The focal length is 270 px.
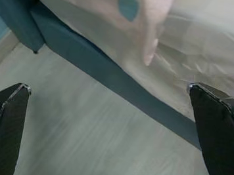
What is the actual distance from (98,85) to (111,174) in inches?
9.34

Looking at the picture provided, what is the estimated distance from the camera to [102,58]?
0.575 m

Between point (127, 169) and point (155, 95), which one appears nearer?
point (155, 95)

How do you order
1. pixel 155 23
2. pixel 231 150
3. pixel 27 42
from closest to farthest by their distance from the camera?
1. pixel 231 150
2. pixel 155 23
3. pixel 27 42

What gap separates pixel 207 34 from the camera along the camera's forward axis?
0.337 meters

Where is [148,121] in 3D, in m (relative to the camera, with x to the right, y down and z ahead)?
(0.080, 0.088, 0.721)

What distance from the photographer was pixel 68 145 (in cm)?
70.7

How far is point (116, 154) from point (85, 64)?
0.798 feet

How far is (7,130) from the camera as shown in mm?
83

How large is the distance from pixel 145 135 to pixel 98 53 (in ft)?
0.867

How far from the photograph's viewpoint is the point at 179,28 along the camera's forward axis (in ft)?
1.153

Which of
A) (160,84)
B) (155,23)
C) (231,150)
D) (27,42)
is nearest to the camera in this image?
(231,150)

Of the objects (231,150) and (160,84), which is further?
(160,84)

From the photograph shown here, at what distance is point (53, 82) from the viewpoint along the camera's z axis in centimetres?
76.9

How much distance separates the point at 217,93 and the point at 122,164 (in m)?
0.617

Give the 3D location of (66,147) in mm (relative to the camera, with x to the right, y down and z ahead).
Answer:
(-132, 156, 704)

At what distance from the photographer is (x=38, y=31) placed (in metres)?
0.720

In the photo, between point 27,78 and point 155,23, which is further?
point 27,78

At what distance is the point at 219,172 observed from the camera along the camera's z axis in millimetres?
91

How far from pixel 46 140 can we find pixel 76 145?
0.083 m

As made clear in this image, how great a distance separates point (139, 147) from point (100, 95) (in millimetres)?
170

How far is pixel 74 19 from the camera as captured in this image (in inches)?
19.92

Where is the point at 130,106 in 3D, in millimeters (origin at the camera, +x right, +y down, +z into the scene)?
(35, 50, 738)
